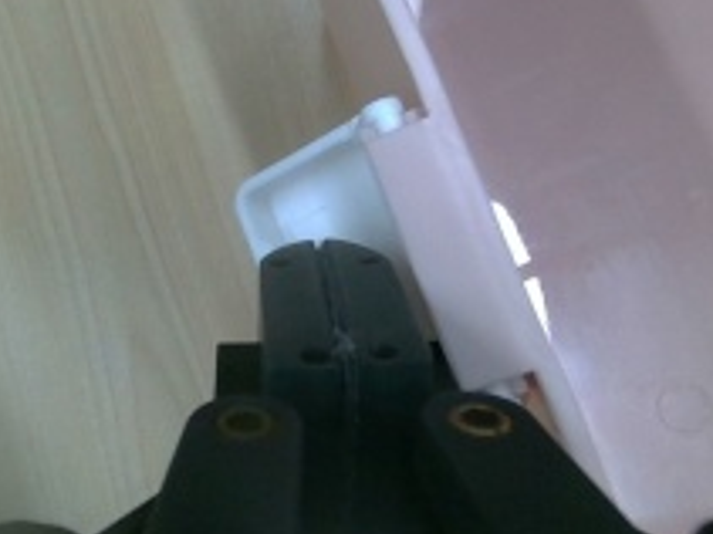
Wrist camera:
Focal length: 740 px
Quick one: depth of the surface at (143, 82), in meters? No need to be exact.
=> 0.22m
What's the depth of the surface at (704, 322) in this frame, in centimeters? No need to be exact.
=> 21cm
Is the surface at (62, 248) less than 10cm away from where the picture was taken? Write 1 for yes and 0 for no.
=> 0
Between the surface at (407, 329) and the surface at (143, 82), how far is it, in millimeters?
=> 164mm
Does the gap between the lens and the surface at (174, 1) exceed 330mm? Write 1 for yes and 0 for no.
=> 0
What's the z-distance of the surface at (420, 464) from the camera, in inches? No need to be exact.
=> 3in
